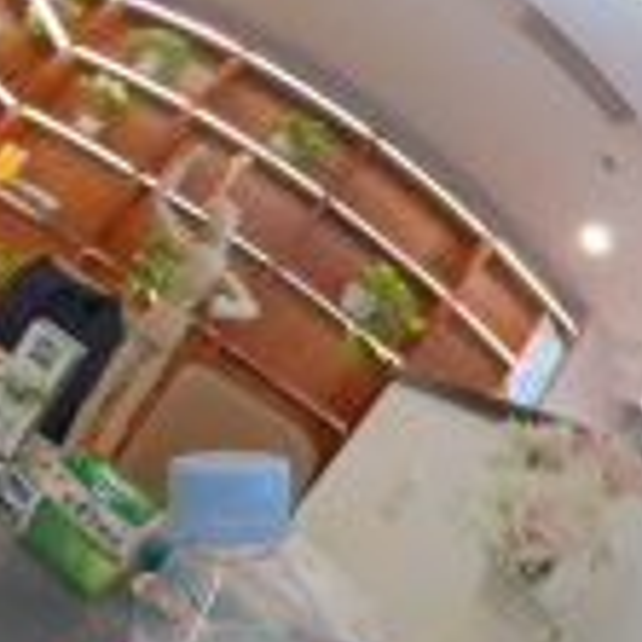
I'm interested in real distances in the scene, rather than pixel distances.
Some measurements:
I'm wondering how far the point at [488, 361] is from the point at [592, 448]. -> 2.41m
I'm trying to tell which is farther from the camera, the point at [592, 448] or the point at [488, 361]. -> The point at [488, 361]
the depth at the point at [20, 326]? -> 0.94m
